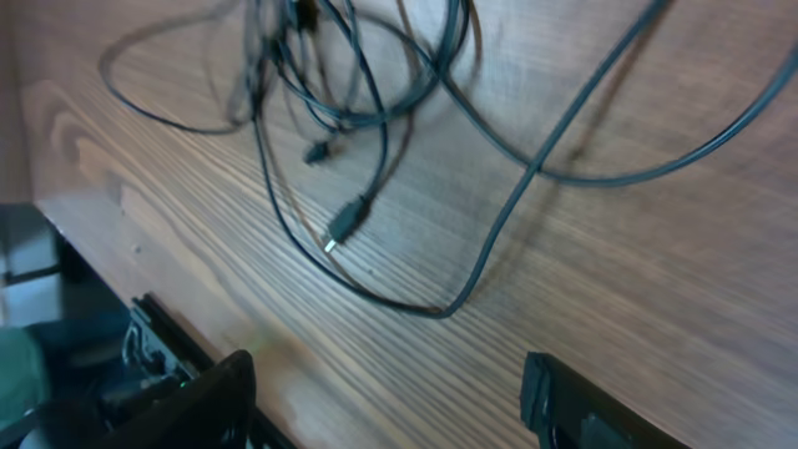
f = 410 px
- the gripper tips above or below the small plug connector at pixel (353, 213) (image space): below
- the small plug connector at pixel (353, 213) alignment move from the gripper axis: left 1 inch / down 1 inch
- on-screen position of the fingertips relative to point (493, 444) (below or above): above
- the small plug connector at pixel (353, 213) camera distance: 10 inches
